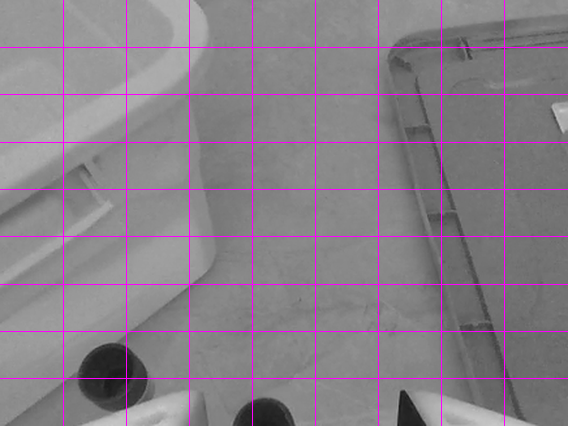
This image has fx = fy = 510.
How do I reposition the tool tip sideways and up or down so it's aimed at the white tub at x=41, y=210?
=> Left: 3.4 inches, then up: 0.1 inches
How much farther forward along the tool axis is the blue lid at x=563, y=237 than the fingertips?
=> 8.4 inches
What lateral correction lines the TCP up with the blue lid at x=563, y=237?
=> Right: 6.5 inches
